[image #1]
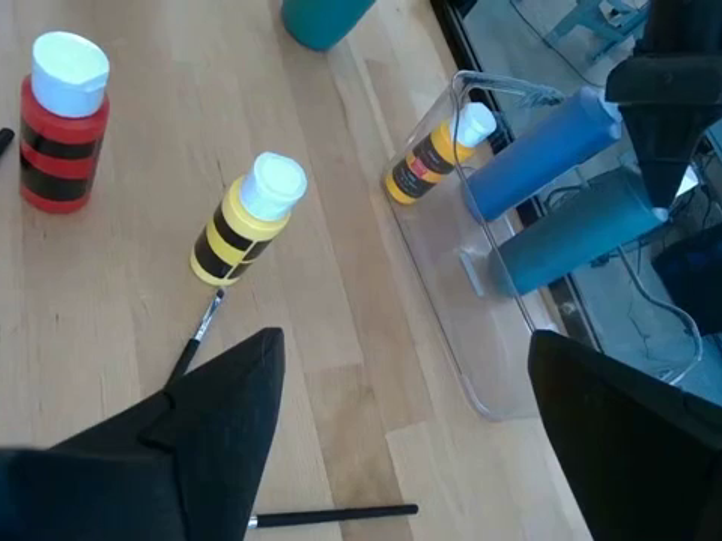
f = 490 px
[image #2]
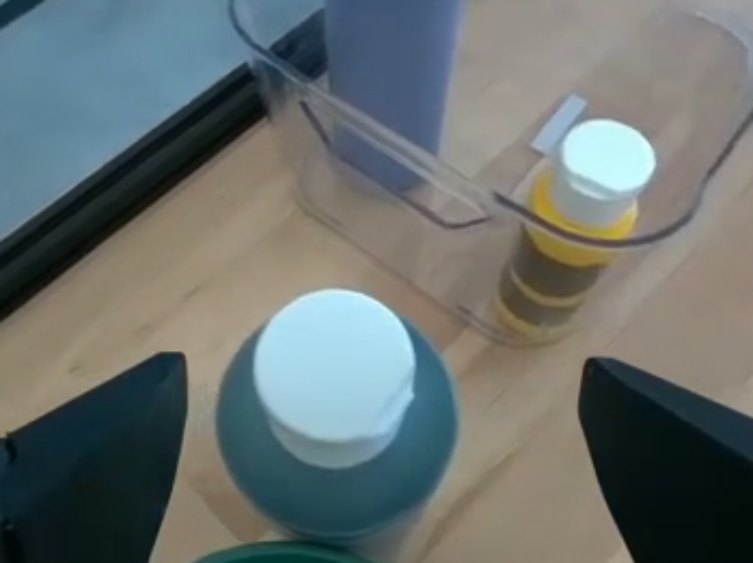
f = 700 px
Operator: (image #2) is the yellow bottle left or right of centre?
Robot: Right.
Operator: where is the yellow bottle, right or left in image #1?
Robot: Left.
